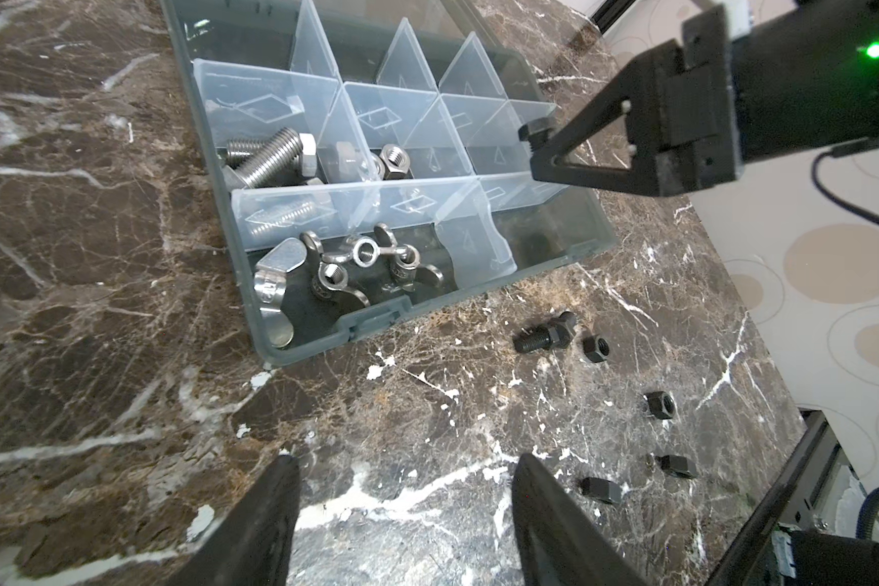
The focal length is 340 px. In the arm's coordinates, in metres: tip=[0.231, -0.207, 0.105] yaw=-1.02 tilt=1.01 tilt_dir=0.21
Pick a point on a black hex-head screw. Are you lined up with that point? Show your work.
Black hex-head screw: pixel (537, 130)
Where the gripper would land if lowered vertically: (314, 466)
Gap right in the picture ≈ 0.105 m
Gap up in the picture ≈ 0.187 m
Picture right, in the arm's axes = (cos(yaw), sin(yaw)) = (cos(-1.02), sin(-1.02)) = (0.523, -0.852)
Picture up, in the arm's axes = (-sin(yaw), cos(yaw)) = (0.852, 0.523)
Move = gap right × picture right + gap up × picture up = 0.105 × (0.523, -0.852) + 0.187 × (0.852, 0.523) = (0.214, 0.008) m
Target = tip + move = (0.231, -0.207) + (0.214, 0.008) = (0.445, -0.199) m
Distance to move = √(0.214² + 0.008²) = 0.214 m
Lined up (within 0.02 m)? 0.214 ≥ 0.02, so no
